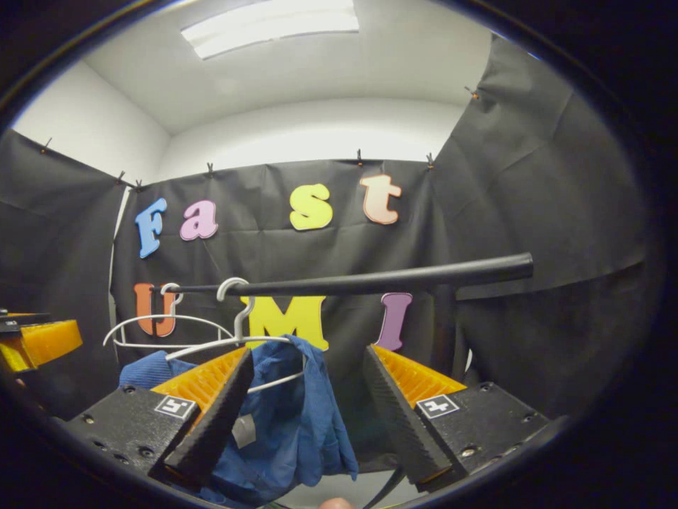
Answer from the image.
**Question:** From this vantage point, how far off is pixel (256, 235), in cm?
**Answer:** 86.8 cm

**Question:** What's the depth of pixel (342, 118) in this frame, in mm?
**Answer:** 1387 mm

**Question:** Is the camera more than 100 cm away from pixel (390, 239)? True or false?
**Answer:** false

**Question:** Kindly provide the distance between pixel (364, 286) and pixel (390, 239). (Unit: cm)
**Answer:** 71.0 cm

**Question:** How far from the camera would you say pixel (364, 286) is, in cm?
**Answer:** 17.8 cm

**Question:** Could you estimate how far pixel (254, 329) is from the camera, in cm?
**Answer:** 74.9 cm

